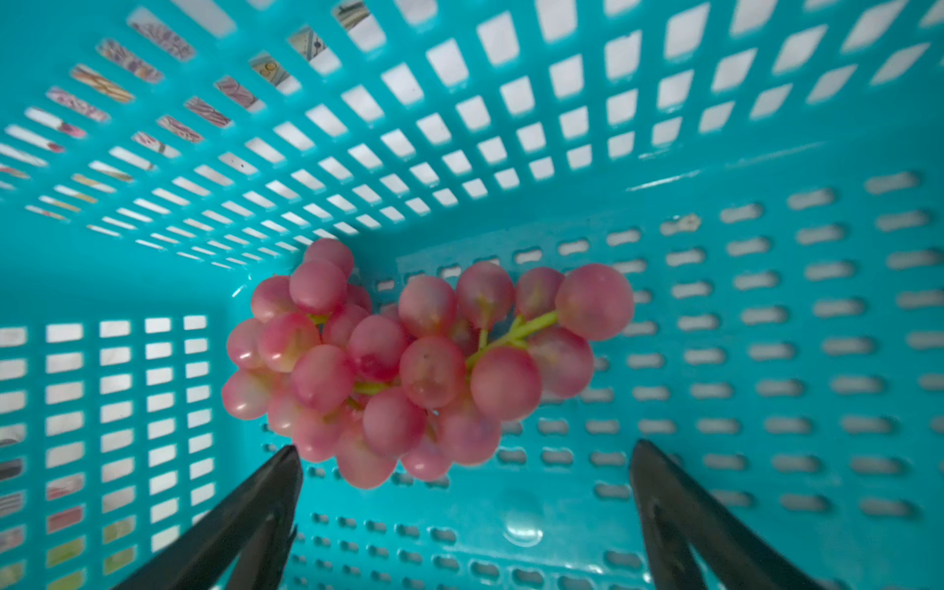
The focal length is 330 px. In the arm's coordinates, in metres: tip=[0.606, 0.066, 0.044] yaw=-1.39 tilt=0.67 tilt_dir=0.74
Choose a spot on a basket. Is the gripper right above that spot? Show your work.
Basket: pixel (714, 152)
Going straight down, the gripper lands at: (489, 442)
Offset right in the image ≈ 0.067 m
Offset up in the image ≈ 0.084 m
Image right, in the arm's axes = (cos(yaw), sin(yaw)) = (cos(-1.39), sin(-1.39)) = (0.180, -0.984)
Image up, in the arm's axes = (-sin(yaw), cos(yaw)) = (0.984, 0.180)
Move = offset right × image right + offset up × image up = 0.067 × (0.180, -0.984) + 0.084 × (0.984, 0.180) = (0.095, -0.051) m
Target = tip + move = (0.606, 0.066) + (0.095, -0.051) = (0.701, 0.015) m
Distance to move = √(0.095² + (-0.051)²) = 0.108 m
Lined up (within 0.02 m)? 0.108 ≥ 0.02, so no
